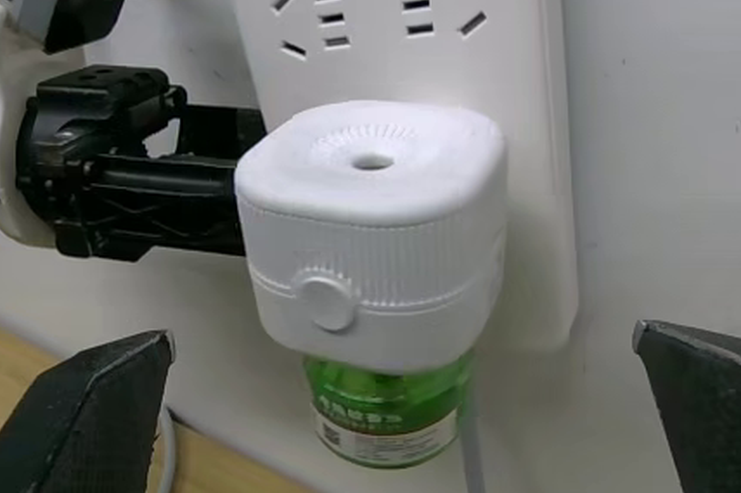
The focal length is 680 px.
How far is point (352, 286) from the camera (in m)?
0.14
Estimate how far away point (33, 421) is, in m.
0.07
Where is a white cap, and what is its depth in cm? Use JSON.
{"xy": [373, 201], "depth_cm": 13.1}
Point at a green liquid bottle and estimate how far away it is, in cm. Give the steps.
Pixel: (385, 421)
Endpoints: (315, 414), (461, 410)
Size in the image = sqrt((461 - 315)^2 + (414 - 410)^2) = 146 px
True size ≈ 3.8 cm
Distance = focal length * true size / size in the image = 680 * 3.8 / 146 = 17.7 cm
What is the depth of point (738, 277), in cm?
19.0
